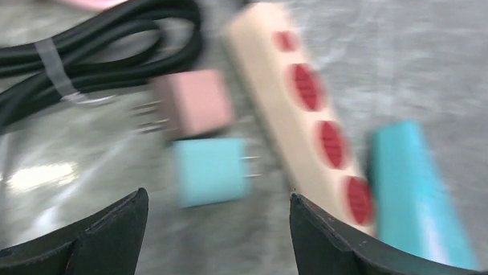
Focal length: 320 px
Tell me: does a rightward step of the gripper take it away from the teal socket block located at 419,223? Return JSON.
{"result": false}
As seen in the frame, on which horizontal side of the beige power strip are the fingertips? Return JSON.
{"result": "left"}
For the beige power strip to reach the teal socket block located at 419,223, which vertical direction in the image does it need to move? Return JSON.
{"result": "down"}
